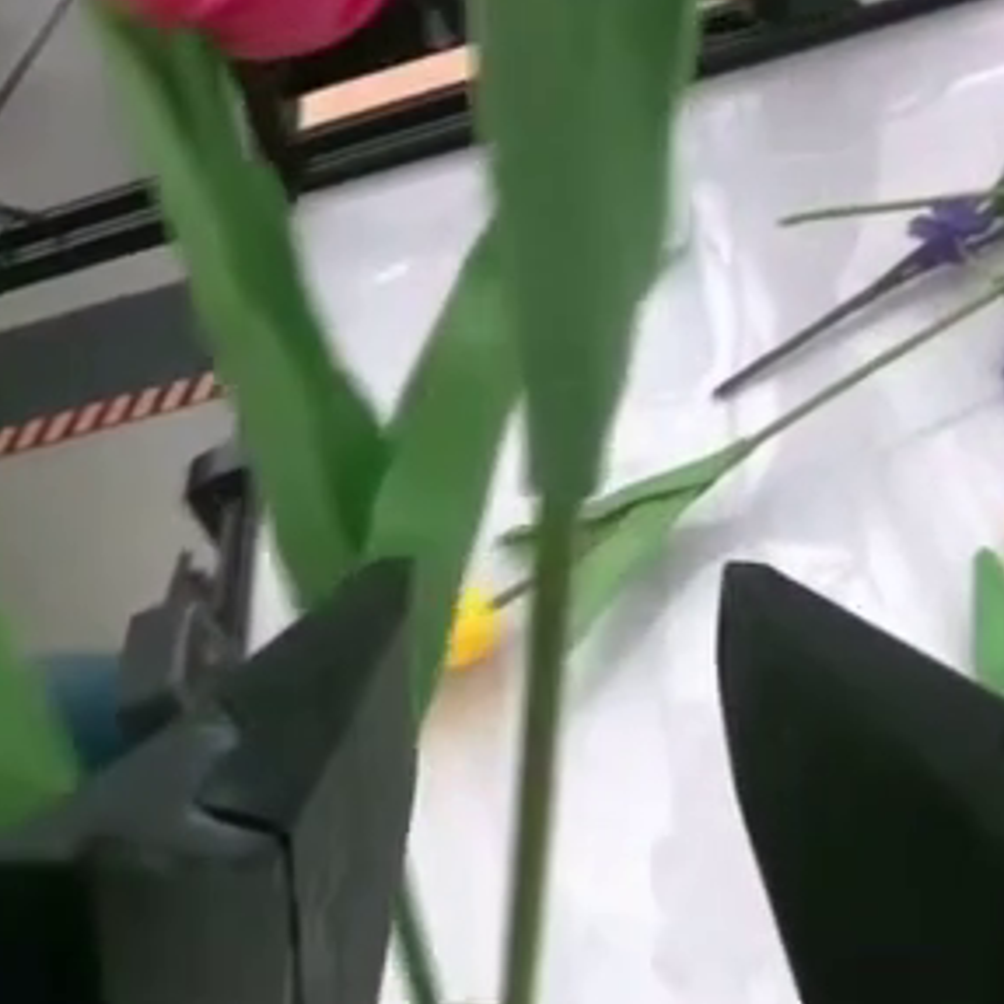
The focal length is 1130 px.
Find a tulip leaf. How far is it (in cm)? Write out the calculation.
Position in the image: (306, 418)
Edge pixels: (192, 305), (298, 268)
Apparent size = √((298 - 192)² + (305 - 268)²) = 112 px
Real size ≈ 1.2 cm
Depth = focal length × real size / apparent size = 1130 × 1.2 / 112 = 12.1 cm
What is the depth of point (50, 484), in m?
0.619
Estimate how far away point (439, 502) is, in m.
0.132
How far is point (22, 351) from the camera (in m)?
0.749
